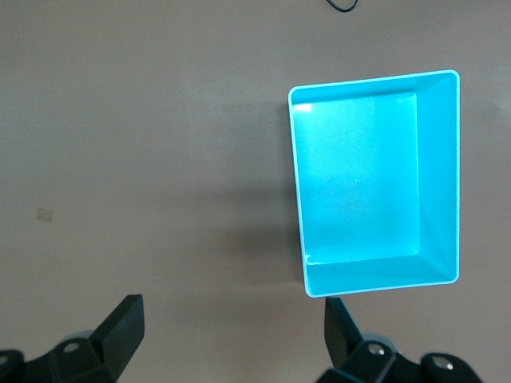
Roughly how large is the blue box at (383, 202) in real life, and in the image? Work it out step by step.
Actual size ≈ 32.1 cm
Opposite edges: (372, 79), (391, 287)
Size in pixels = √((391 - 372)² + (287 - 79)²) = 209 px
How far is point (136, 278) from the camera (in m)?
0.59
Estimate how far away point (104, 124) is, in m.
0.55
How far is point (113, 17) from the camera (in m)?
0.52
